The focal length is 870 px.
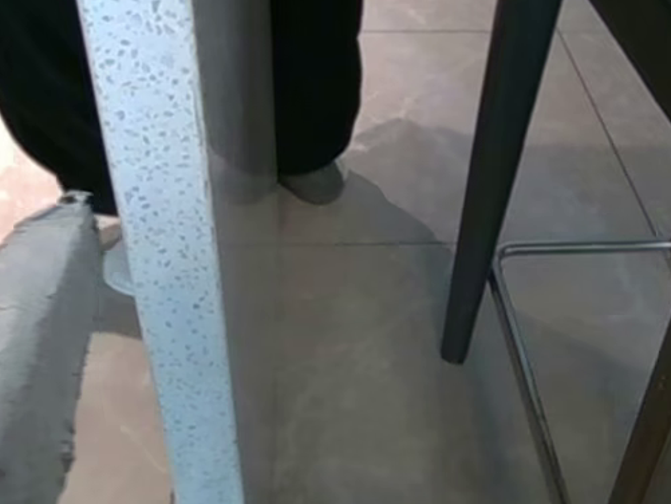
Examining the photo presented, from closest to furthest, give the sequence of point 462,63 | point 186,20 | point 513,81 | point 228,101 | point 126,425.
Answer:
1. point 186,20
2. point 228,101
3. point 513,81
4. point 126,425
5. point 462,63

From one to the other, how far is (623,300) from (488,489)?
1.120 ft

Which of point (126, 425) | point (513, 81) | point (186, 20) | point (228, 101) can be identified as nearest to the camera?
point (186, 20)

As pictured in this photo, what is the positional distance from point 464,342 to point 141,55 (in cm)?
70.1

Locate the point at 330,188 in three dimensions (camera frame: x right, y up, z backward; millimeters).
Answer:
(-9, 89, -1218)

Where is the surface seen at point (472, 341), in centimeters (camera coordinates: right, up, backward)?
(15.8, -10.3, -101.3)

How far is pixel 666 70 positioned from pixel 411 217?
77.3cm

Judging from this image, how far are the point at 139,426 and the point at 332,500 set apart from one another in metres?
0.22

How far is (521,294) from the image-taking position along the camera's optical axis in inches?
42.27

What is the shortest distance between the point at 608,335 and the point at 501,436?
0.21 metres

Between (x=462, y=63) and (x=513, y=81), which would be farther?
(x=462, y=63)

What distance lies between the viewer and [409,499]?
85.0 centimetres

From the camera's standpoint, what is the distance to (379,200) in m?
1.21

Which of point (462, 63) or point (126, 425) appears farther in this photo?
point (462, 63)

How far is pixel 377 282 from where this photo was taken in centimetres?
108.9

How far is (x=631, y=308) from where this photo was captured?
1059mm

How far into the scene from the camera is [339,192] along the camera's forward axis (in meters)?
1.23

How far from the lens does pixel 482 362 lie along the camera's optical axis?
0.99m

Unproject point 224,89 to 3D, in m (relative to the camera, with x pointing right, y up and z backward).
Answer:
(-0.053, 0.077, -0.411)

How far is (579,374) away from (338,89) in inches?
16.99

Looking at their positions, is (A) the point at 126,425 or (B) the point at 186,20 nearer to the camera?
(B) the point at 186,20

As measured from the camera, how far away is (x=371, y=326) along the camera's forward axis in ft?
3.39

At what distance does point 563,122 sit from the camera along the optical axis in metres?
1.37
